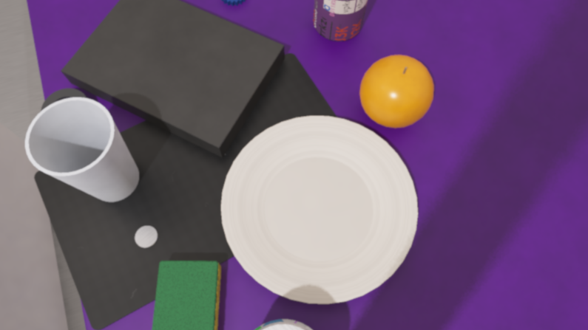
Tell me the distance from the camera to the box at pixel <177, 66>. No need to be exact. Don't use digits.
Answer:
fifty-five centimetres
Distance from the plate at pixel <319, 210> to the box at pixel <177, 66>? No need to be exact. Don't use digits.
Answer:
twenty-four centimetres
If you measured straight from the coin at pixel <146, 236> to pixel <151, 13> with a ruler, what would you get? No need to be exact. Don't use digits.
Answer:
twenty-eight centimetres
